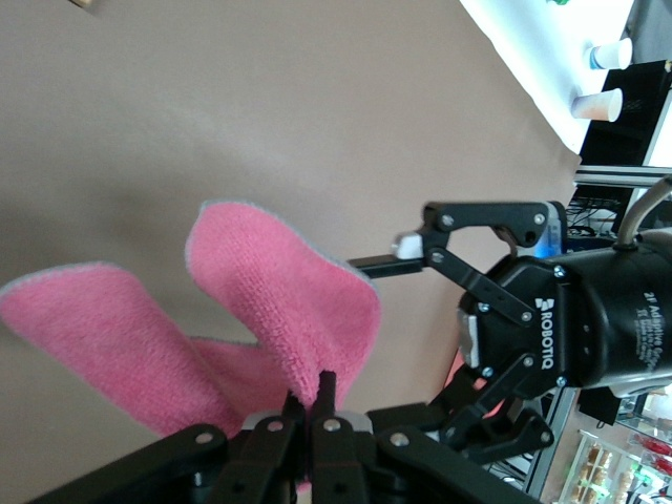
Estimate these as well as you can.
- Not the pixel distance, the real one: how far is the cloth @ 273,294 from point 290,364?
- Around 2.7 centimeters
- Not the pixel distance, the real one: how far is point 375,145 from point 69,433?
- Around 52.0 centimeters
- Not the pixel distance, the real one: how far is point 118,153 from point 359,276?
- Around 33.4 centimeters
- Not the pixel distance, the real one: how far is point 298,306 from point 126,308?
- Around 7.0 centimeters
- What's the distance to the cloth @ 273,294 from the camera position?
- Around 15.3 centimeters
- what is distance of point 118,153 to the camera
- Around 40.1 centimeters
- I want to know how far point 290,364 is from the camera.
- Around 14.3 centimeters
- Could you estimate how far point 298,306 is from the camera?
- Around 15.9 centimeters
